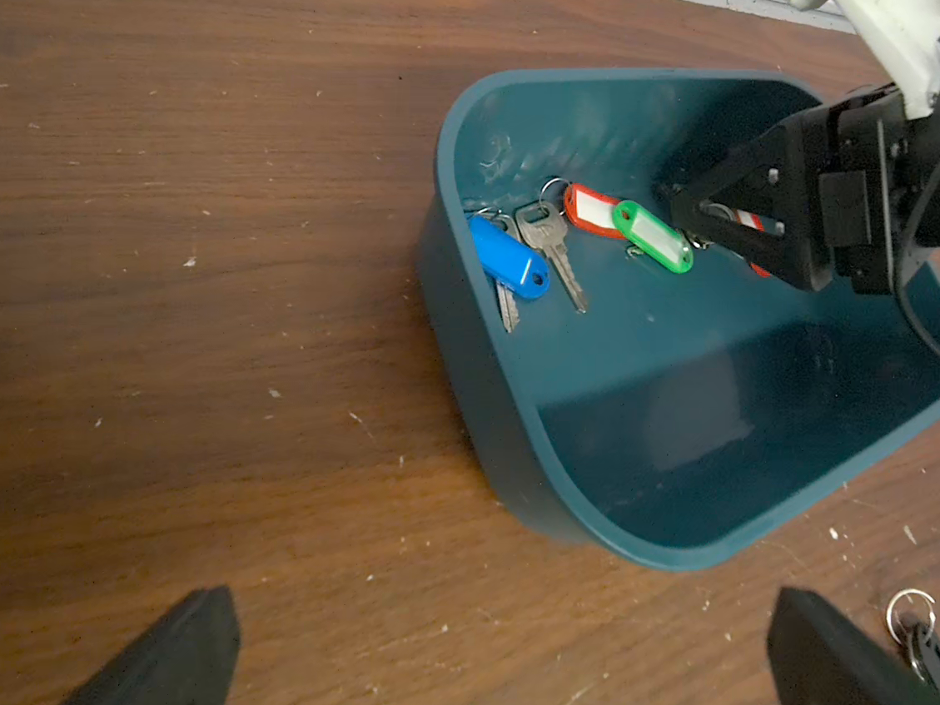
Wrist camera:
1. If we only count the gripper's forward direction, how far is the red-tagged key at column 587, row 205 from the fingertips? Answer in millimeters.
It's 199 mm.
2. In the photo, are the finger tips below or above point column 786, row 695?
In the photo, the finger tips are above point column 786, row 695.
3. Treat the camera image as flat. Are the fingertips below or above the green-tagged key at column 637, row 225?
In the camera image, the fingertips are below the green-tagged key at column 637, row 225.
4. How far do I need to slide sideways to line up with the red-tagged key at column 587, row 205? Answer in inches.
1.9 in to the right, approximately.
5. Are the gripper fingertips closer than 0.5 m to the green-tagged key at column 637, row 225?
yep
